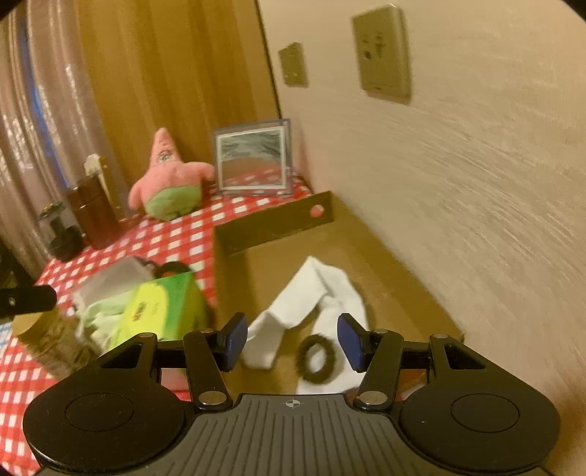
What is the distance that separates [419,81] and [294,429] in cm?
23.3

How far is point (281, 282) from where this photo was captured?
0.408 metres

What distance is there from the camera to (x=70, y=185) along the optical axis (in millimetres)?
1333

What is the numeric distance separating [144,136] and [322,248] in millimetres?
606

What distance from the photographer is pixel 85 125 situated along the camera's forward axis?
116.2cm

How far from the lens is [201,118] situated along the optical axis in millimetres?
672

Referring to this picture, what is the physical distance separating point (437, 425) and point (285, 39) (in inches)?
24.59

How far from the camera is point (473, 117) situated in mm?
134

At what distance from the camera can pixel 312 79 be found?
0.395m

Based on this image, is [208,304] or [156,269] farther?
[156,269]

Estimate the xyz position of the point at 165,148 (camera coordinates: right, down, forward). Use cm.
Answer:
(-34.0, -28.2, 64.5)

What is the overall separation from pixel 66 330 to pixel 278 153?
54.1 cm

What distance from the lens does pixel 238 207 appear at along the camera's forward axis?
63.7 centimetres

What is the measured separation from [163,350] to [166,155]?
690 mm

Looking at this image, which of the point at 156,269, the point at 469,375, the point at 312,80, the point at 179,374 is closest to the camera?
the point at 469,375

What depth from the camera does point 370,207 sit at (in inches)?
13.84

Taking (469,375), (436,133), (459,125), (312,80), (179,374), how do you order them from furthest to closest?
(312,80) > (179,374) > (436,133) > (459,125) > (469,375)

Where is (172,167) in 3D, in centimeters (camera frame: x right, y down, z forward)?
(-29.7, -21.3, 61.6)

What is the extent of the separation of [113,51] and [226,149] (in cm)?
46.8

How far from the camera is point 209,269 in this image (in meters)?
0.471

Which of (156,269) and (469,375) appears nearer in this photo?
(469,375)

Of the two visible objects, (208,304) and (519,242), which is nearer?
(519,242)

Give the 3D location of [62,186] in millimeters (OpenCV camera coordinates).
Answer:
(-1520, -436, 1303)
